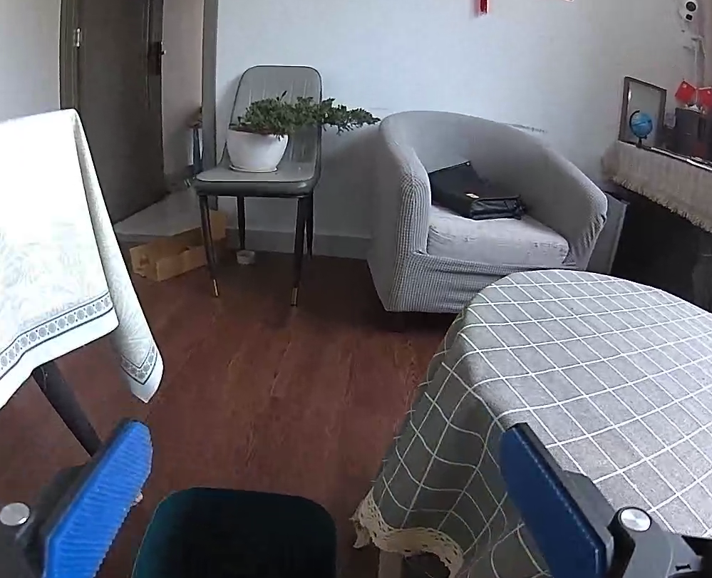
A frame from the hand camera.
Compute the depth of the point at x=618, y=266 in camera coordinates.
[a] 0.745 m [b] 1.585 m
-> [b]
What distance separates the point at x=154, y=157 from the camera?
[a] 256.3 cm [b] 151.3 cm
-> [a]
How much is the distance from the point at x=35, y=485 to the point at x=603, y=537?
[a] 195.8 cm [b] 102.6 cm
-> [b]
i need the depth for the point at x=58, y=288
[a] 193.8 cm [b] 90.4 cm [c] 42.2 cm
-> [c]
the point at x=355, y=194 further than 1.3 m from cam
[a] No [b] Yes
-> [b]
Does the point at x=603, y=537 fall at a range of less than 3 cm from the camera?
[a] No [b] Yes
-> [a]
